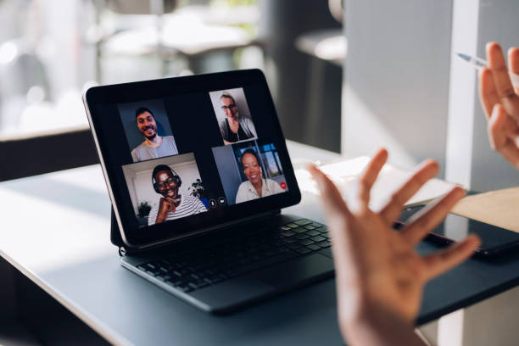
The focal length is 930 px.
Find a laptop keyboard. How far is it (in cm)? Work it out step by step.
Position in the image: (239, 256)
Edges: (141, 270), (326, 232)
Span in the image = sqrt((326 - 141)^2 + (270 - 232)^2) = 189 px
Real span: about 21.7 cm
Depth = focal length * real span / span in the image = 930 * 21.7 / 189 = 106.8 cm
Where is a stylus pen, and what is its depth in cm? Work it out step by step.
Position in the image: (473, 61)
Edges: (456, 53), (486, 66)
Span in the image = sqrt((486 - 456)^2 + (66 - 53)^2) = 33 px
Real span: about 4.3 cm
Depth = focal length * real span / span in the image = 930 * 4.3 / 33 = 121.2 cm
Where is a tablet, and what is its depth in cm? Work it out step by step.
Position in the image: (190, 154)
Edges: (98, 151), (288, 158)
Span in the image = sqrt((288 - 98)^2 + (158 - 151)^2) = 190 px
Real span: about 23.3 cm
Depth = focal length * real span / span in the image = 930 * 23.3 / 190 = 114.0 cm
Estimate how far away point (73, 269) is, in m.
1.071
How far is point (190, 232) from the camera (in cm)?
111.5
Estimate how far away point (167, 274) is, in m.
1.027
